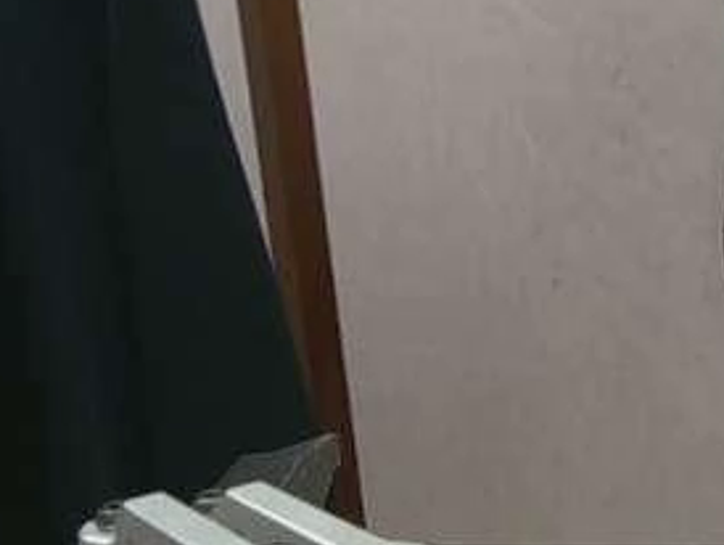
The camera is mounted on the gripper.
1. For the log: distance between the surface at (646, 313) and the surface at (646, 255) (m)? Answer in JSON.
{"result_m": 0.1}
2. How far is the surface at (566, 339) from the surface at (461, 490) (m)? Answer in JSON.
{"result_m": 0.4}
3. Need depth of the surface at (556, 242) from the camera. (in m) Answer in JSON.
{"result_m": 1.6}
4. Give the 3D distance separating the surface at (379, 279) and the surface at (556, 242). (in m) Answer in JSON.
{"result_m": 0.4}
